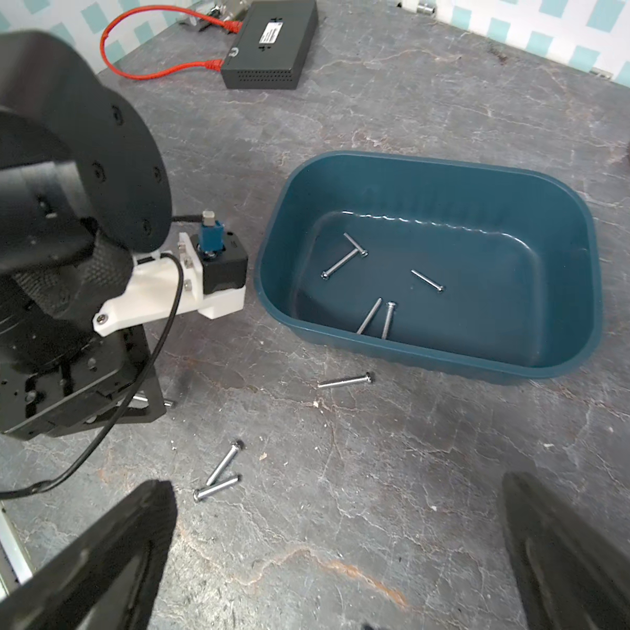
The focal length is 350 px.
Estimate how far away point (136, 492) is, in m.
0.084
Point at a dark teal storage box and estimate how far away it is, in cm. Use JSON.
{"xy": [439, 190], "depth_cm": 33.7}
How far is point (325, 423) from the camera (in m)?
0.284
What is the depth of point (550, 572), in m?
0.079
